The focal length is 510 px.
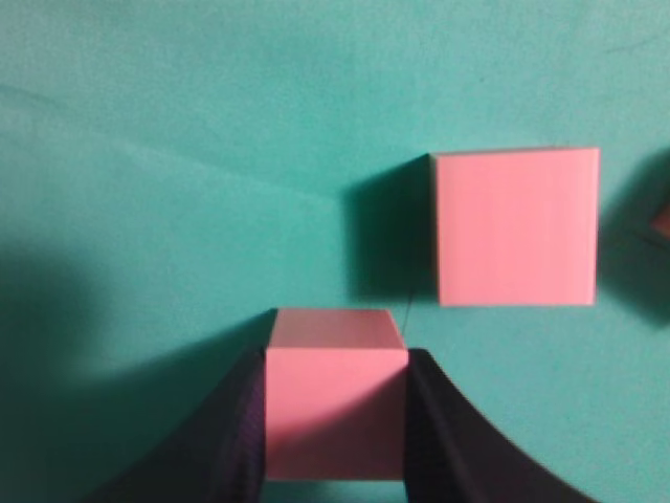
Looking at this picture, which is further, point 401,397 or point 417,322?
point 417,322

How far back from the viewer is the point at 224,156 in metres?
0.138

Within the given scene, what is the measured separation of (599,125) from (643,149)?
0.039 ft

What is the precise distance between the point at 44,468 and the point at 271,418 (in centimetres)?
10.3

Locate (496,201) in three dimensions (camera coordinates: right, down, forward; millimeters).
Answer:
(31, -6, 101)

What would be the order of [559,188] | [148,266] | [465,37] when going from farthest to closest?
[148,266], [465,37], [559,188]

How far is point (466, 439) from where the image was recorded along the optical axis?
80 millimetres

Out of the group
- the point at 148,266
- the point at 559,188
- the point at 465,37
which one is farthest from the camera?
the point at 148,266

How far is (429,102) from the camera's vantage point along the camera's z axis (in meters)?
0.129

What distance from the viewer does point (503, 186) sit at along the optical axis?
101mm

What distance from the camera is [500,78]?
0.125 m

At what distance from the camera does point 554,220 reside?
101 millimetres

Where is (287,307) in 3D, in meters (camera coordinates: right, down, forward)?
(-0.014, 0.021, 0.143)

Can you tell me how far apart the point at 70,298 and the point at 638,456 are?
0.537ft

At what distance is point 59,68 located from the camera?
0.461 feet

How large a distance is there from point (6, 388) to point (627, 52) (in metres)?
0.194

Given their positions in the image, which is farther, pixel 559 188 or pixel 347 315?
pixel 347 315

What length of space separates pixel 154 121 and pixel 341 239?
60 mm

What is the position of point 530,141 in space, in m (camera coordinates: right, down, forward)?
(0.048, -0.022, 0.127)

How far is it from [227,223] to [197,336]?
3.5cm

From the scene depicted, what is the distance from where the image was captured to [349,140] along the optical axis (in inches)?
5.24

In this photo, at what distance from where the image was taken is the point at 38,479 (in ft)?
0.533
